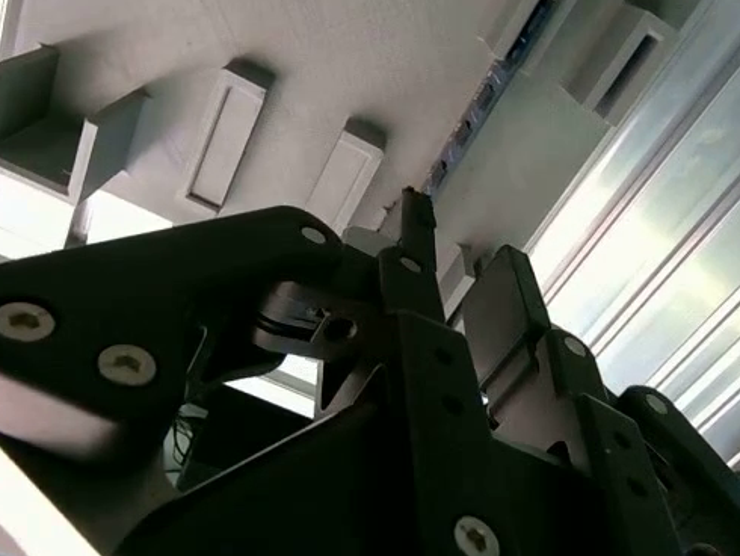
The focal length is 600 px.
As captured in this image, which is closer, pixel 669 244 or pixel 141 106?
pixel 141 106

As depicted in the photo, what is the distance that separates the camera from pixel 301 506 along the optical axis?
6.8cm

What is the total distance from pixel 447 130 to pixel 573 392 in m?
0.145

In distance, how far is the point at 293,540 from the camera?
0.211 feet

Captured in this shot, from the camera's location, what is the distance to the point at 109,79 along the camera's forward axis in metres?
0.230

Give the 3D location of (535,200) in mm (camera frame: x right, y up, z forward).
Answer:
(68, 32, 242)

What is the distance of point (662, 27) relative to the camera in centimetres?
18.4

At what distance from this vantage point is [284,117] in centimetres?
23.2

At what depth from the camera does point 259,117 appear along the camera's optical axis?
22.8 cm

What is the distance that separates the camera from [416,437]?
0.075 m

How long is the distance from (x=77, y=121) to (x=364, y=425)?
209 millimetres

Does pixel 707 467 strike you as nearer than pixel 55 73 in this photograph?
Yes

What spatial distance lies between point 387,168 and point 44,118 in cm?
13.2

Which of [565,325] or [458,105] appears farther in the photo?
[565,325]

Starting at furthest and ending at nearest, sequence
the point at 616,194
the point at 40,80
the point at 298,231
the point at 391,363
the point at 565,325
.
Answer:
the point at 565,325 > the point at 616,194 > the point at 40,80 > the point at 298,231 > the point at 391,363

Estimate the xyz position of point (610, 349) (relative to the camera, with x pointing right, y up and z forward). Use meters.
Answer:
(0.118, -0.035, 0.284)

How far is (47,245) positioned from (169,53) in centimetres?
11.2

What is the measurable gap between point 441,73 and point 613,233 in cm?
10.2

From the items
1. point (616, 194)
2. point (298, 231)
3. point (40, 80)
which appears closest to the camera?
point (298, 231)

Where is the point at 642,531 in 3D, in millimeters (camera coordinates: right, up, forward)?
(36, -34, 76)

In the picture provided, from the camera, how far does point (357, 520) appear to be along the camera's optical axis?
6.9cm

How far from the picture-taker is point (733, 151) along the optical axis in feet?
0.756
